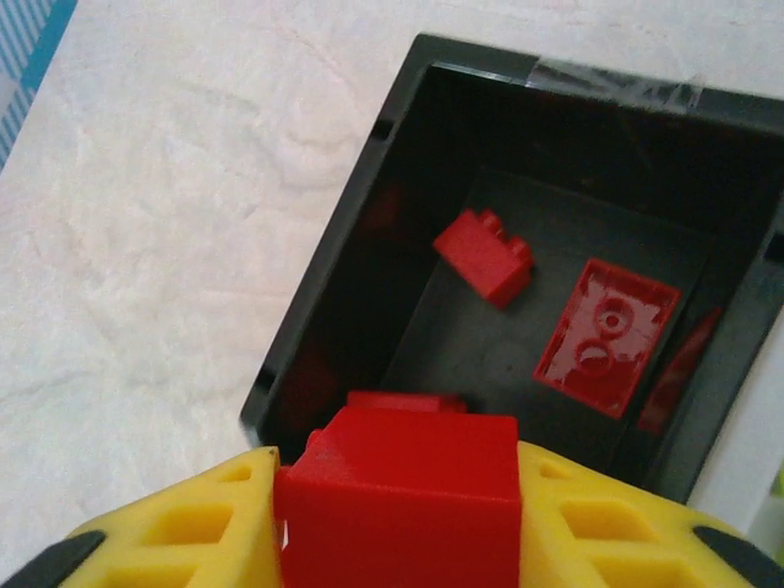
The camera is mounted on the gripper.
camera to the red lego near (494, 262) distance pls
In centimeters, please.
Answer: 18 cm
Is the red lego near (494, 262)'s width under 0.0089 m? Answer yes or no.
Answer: No
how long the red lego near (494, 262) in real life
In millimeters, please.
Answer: 39 mm
